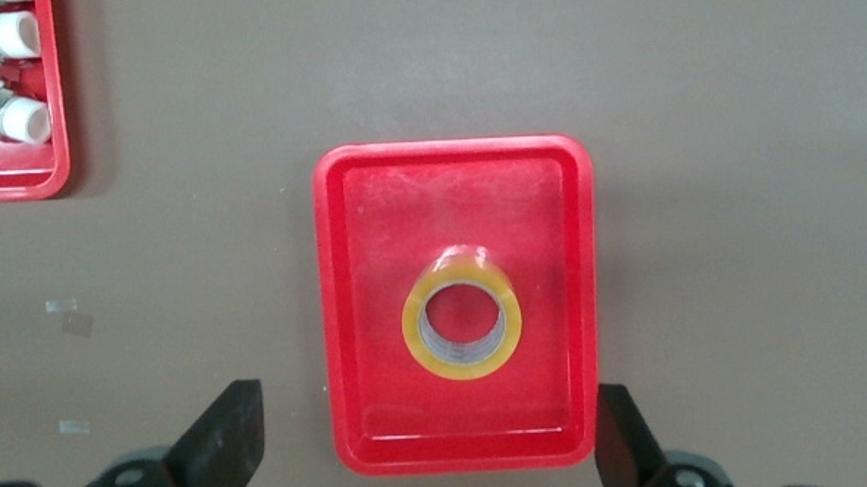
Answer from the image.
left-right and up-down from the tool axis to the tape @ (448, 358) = left: 0.4 inches, then down: 5.6 inches
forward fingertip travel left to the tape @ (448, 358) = 14.3 inches
